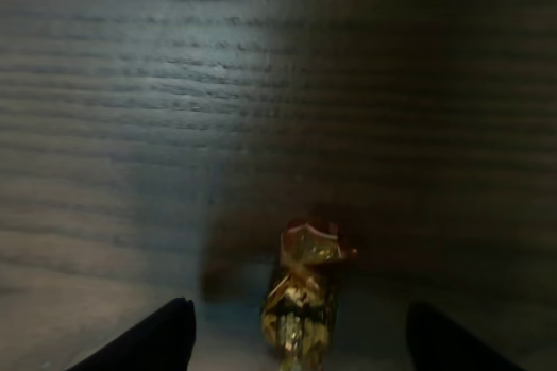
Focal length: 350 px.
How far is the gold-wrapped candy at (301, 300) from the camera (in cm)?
9.6
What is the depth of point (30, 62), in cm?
8.5
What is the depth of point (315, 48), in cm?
8.1
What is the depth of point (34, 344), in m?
0.113
